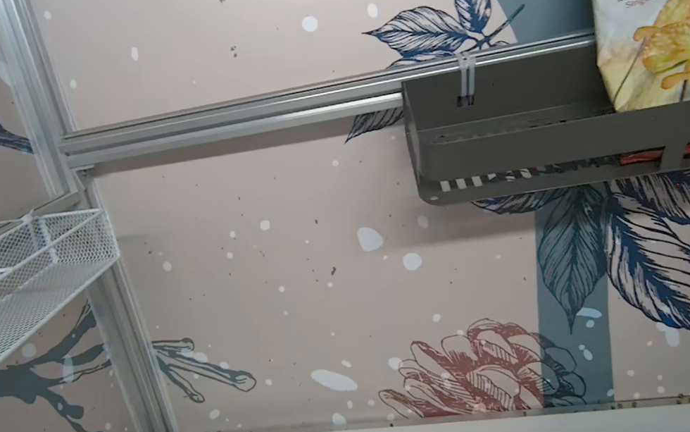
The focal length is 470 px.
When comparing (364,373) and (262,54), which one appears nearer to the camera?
(262,54)

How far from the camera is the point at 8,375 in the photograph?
0.450 m

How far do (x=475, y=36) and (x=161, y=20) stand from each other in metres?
0.349

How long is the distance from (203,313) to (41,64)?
34.8 centimetres

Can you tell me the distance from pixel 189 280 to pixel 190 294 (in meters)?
0.021

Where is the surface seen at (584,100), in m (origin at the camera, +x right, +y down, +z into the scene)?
(0.238, -0.107, 0.508)

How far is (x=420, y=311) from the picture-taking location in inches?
25.11

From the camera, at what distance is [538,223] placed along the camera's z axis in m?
0.602

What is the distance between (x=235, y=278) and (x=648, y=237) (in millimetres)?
513

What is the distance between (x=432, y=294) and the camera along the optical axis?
2.069 ft

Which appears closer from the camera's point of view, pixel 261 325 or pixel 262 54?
pixel 262 54

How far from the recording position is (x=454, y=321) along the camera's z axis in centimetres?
64.0

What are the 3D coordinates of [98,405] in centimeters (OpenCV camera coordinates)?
(-32.1, 23.1, 58.1)

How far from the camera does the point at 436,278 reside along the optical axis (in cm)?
62.5

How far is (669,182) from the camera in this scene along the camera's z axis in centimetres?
58.4

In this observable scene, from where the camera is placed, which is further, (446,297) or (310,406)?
(310,406)

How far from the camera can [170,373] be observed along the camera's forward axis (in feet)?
2.201

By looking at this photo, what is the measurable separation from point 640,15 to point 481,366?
1.373 ft

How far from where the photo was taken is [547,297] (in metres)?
0.628

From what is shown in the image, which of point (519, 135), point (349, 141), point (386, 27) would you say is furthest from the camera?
point (349, 141)

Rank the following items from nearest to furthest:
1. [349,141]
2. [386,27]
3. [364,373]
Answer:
1. [386,27]
2. [349,141]
3. [364,373]

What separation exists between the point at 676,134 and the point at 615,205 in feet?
0.694

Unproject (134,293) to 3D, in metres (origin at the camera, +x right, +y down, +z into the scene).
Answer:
(-0.294, 0.101, 0.633)
